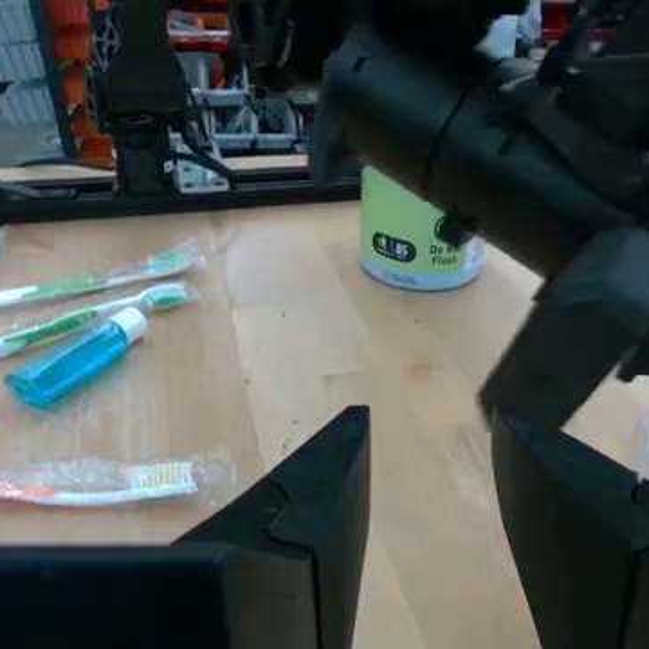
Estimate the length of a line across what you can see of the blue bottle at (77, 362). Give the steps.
True span ≈ 9.1 cm
Edges: (17, 398), (146, 322)
Span in the image = √((146 − 17)² + (398 − 322)²) = 150 px
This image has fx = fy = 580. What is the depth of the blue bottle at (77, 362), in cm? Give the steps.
Distance = focal length × true span / span in the image = 580 × 9.1 / 150 = 35.2 cm
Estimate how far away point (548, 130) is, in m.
0.178
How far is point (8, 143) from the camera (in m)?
3.053
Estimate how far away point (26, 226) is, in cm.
56.3
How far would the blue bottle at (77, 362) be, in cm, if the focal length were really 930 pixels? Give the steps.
Distance = focal length × true span / span in the image = 930 × 9.1 / 150 = 56.4 cm
